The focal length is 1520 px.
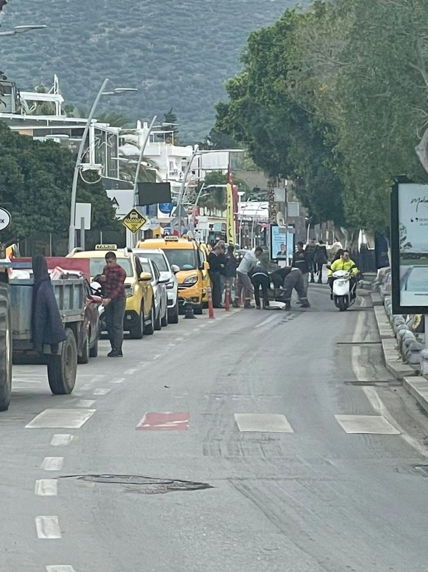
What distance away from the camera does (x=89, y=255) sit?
34.0 meters

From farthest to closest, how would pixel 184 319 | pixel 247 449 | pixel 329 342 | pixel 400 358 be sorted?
pixel 184 319 > pixel 329 342 > pixel 400 358 > pixel 247 449

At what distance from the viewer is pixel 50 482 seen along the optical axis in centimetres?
1204

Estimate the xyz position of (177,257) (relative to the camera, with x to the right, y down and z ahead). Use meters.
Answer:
(-1.13, -0.86, 46.54)

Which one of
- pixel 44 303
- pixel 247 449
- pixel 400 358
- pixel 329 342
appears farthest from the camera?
pixel 329 342

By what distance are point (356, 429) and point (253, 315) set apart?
27844mm

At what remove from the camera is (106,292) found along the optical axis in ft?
90.0

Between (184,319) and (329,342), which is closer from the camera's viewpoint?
(329,342)

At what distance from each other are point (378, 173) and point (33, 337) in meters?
20.7

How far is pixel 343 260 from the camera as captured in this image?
4747 centimetres

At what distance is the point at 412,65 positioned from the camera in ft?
94.7

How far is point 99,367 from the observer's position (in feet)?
82.6

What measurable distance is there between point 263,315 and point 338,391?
23.4 meters

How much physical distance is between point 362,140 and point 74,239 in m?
25.5

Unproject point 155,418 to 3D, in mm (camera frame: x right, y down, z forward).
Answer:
(-667, 1505, 17442)

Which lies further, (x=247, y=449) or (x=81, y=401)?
(x=81, y=401)

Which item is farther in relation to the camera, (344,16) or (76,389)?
(344,16)

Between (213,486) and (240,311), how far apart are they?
35567 mm

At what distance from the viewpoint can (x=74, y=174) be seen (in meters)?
62.2

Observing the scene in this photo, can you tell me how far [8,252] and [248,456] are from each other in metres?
16.5

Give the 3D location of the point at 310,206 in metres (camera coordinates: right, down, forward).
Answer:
(4.64, -3.83, 73.26)

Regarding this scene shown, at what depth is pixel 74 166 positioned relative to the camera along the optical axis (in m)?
73.4

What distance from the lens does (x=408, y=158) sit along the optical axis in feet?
113
